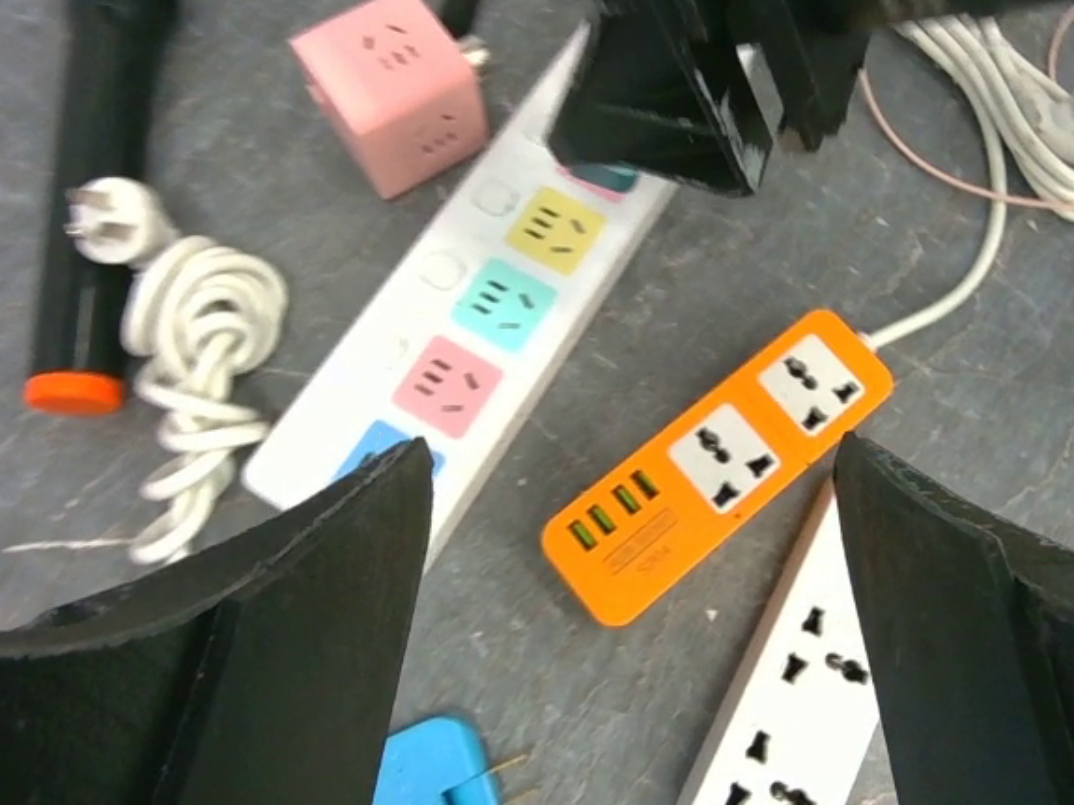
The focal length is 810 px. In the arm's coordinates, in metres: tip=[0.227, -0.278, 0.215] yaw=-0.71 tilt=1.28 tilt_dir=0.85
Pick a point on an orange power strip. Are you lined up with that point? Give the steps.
Orange power strip: pixel (647, 523)
Spot straight below the gripper: (617, 583)
Offset right in the picture ≈ 0.011 m
Offset up in the picture ≈ 0.023 m
Picture right, in the arm's axes = (cos(yaw), sin(yaw)) = (cos(-0.71), sin(-0.71)) = (0.758, -0.652)
Picture up, in the arm's axes = (-sin(yaw), cos(yaw)) = (0.652, 0.758)
Move = offset right × picture right + offset up × picture up = 0.011 × (0.758, -0.652) + 0.023 × (0.652, 0.758) = (0.023, 0.010) m
New position = tip + move = (0.227, -0.278) + (0.023, 0.010) = (0.250, -0.268) m
Length of the move = √(0.023² + 0.010²) = 0.025 m
Lined up (within 0.02 m)? 0.025 ≥ 0.02, so no
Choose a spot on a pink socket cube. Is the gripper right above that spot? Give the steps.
Pink socket cube: pixel (387, 75)
Spot straight below the gripper: (617, 583)
Offset right in the picture ≈ -0.102 m
Offset up in the picture ≈ 0.203 m
Picture right, in the arm's axes = (cos(yaw), sin(yaw)) = (cos(-0.71), sin(-0.71)) = (0.758, -0.652)
Picture up, in the arm's axes = (-sin(yaw), cos(yaw)) = (0.652, 0.758)
Move = offset right × picture right + offset up × picture up = -0.102 × (0.758, -0.652) + 0.203 × (0.652, 0.758) = (0.055, 0.220) m
New position = tip + move = (0.227, -0.278) + (0.055, 0.220) = (0.282, -0.058) m
Length of the move = √(0.055² + 0.220²) = 0.227 m
Lined up (within 0.02 m)? 0.227 ≥ 0.02, so no
